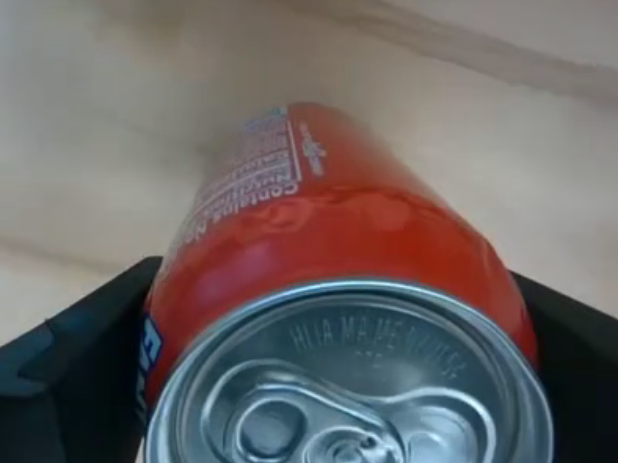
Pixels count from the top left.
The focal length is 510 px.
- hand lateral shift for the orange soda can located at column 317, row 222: 0.4 cm left
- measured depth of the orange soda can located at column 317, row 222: 7.7 cm
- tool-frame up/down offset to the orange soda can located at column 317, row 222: 2.5 cm up
